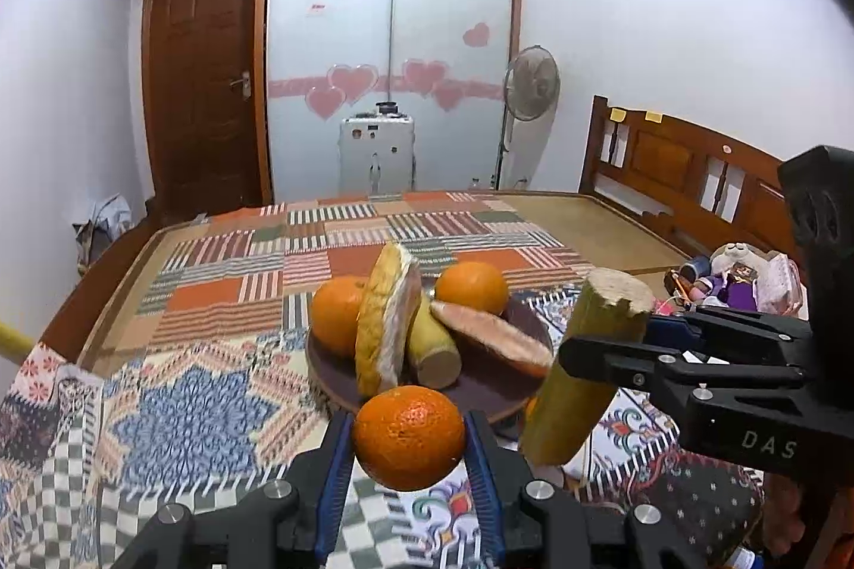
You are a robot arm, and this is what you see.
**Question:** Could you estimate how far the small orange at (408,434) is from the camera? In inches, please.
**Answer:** The camera is 4.1 inches from the small orange at (408,434).

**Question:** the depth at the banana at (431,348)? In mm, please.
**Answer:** That's 248 millimeters.

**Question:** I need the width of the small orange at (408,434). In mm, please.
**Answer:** Approximately 35 millimeters.

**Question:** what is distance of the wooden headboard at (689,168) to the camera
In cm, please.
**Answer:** Its depth is about 98.8 centimeters.

